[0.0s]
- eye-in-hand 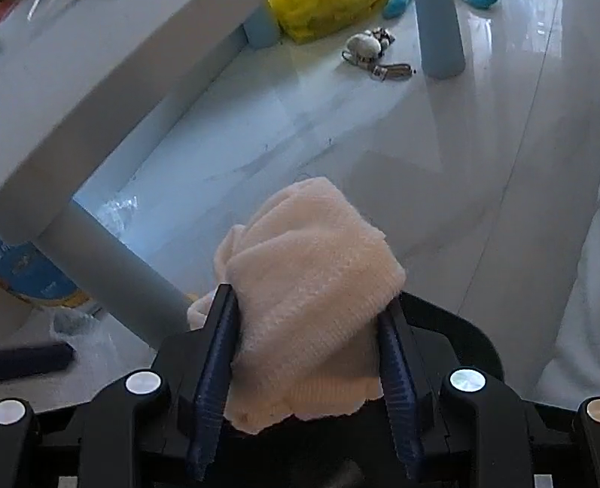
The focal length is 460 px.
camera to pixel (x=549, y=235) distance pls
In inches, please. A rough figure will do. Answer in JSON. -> {"answer_in": 23}
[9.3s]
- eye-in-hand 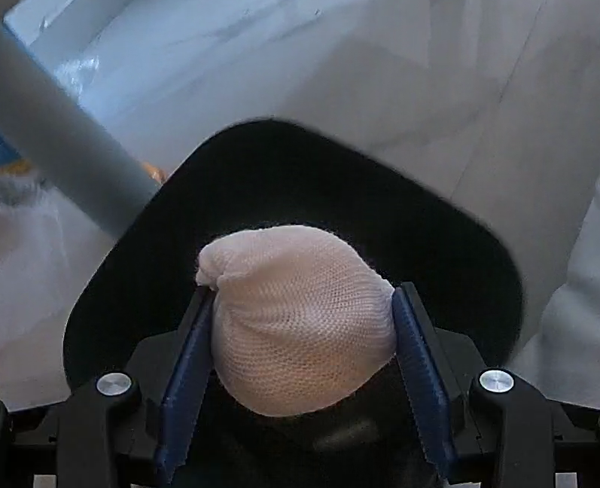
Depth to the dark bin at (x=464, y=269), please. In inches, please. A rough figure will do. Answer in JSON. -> {"answer_in": 10}
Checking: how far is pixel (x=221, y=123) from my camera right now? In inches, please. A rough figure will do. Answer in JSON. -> {"answer_in": 25}
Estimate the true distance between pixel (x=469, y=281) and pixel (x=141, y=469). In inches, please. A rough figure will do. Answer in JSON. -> {"answer_in": 9}
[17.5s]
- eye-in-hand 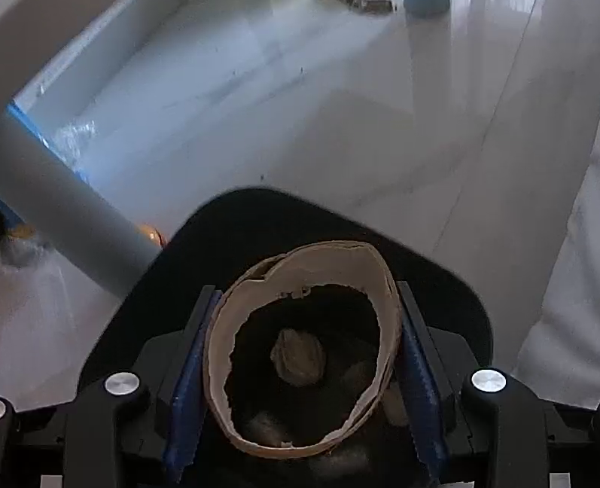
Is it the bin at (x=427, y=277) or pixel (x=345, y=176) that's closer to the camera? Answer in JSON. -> {"answer": "bin at (x=427, y=277)"}
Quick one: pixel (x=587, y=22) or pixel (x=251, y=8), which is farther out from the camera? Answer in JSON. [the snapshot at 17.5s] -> {"answer": "pixel (x=251, y=8)"}
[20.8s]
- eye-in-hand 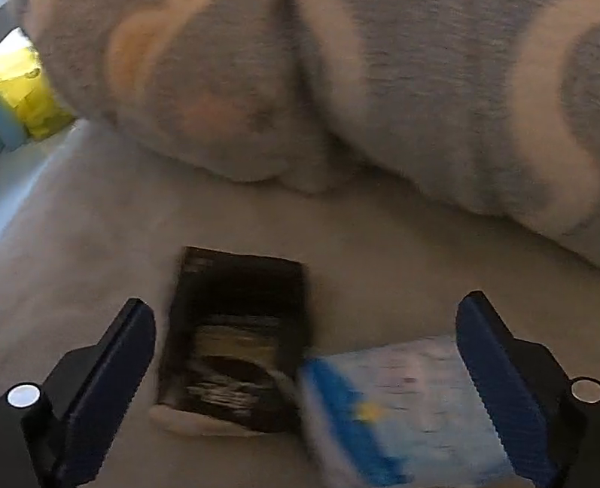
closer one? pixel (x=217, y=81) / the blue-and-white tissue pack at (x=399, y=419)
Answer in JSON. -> {"answer": "blue-and-white tissue pack at (x=399, y=419)"}
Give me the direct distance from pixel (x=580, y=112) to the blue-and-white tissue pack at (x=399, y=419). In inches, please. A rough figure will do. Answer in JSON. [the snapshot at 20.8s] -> {"answer_in": 4}
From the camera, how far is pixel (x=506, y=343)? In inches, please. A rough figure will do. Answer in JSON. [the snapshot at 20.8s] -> {"answer_in": 4}
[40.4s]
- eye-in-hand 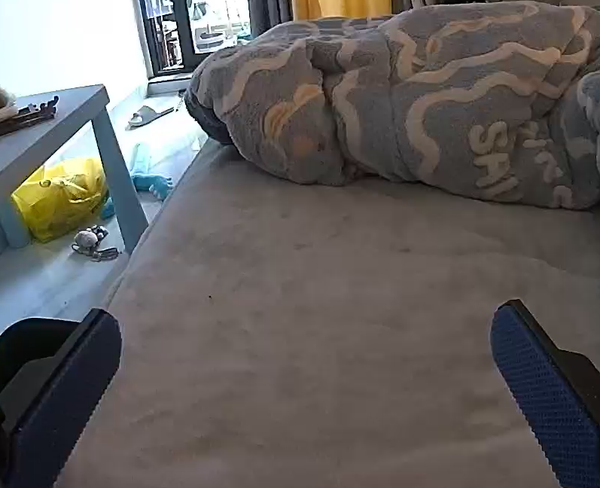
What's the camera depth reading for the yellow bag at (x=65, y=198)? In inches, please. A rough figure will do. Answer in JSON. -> {"answer_in": 50}
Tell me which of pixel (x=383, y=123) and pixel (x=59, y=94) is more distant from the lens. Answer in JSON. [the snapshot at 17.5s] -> {"answer": "pixel (x=59, y=94)"}
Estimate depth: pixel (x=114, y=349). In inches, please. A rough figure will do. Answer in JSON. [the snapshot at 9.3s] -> {"answer_in": 11}
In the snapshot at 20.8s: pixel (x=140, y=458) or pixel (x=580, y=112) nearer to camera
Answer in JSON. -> {"answer": "pixel (x=580, y=112)"}
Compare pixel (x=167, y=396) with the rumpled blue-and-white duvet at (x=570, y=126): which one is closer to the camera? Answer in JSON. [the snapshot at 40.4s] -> {"answer": "pixel (x=167, y=396)"}
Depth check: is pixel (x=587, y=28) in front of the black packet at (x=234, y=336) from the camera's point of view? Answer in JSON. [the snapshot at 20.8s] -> {"answer": true}
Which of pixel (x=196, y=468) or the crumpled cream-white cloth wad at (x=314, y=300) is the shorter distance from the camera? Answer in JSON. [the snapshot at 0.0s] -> {"answer": "pixel (x=196, y=468)"}
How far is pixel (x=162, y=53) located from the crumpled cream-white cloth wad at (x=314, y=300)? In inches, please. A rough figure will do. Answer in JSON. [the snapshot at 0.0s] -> {"answer_in": 10}
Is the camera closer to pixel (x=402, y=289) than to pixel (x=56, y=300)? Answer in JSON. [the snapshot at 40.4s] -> {"answer": true}
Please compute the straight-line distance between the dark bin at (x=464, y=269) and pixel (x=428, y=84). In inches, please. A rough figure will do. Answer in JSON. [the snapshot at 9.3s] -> {"answer_in": 17}
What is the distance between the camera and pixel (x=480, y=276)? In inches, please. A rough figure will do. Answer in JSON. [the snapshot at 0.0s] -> {"answer_in": 23}
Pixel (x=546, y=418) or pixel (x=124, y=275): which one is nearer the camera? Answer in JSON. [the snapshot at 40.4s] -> {"answer": "pixel (x=546, y=418)"}
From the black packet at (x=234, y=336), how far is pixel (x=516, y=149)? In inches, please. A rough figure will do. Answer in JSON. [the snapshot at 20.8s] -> {"answer_in": 5}
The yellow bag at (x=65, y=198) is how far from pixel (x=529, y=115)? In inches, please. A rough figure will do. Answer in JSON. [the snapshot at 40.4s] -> {"answer_in": 50}
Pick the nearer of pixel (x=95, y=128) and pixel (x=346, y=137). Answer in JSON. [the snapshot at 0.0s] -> {"answer": "pixel (x=95, y=128)"}
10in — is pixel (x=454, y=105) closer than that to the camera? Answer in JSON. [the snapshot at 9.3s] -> {"answer": false}
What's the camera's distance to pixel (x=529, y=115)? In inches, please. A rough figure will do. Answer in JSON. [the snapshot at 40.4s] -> {"answer_in": 18}
